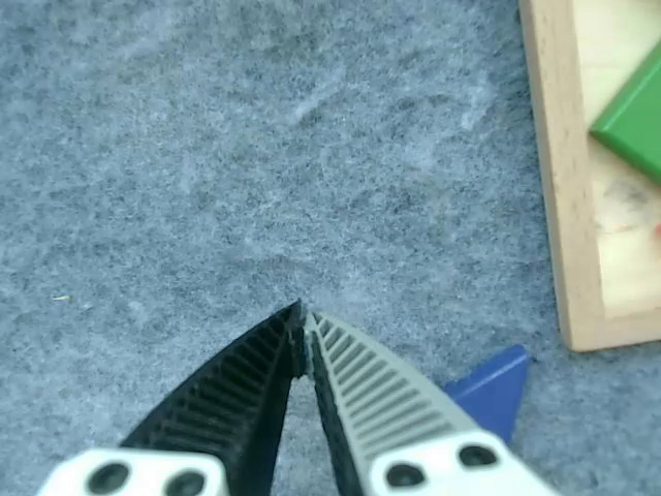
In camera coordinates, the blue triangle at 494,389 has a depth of 0.135 metres.
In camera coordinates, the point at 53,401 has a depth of 0.158 metres.
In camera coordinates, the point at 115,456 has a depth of 0.069 metres.
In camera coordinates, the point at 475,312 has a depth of 0.139 metres.
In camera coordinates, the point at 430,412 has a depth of 0.081 metres.
